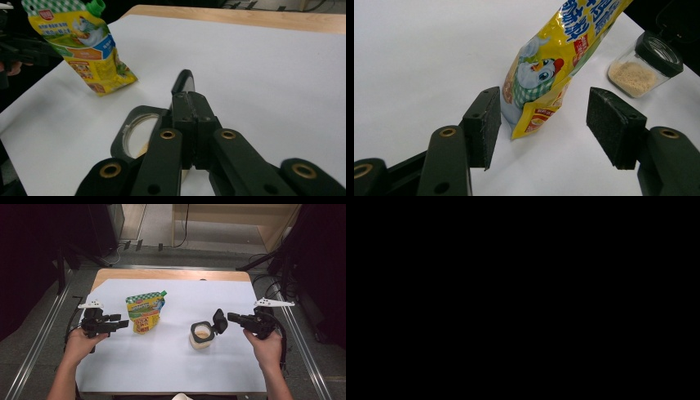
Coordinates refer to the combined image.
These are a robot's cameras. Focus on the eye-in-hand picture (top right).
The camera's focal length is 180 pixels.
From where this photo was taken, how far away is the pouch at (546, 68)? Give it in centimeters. Around 14.6 centimeters
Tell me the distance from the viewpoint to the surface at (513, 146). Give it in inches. Around 7.5 inches
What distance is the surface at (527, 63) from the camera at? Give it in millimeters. Around 159 millimeters
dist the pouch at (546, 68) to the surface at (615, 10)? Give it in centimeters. Around 6.2 centimeters
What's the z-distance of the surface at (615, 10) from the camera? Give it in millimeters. Around 111 millimeters
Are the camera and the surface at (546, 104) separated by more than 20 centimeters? Nope
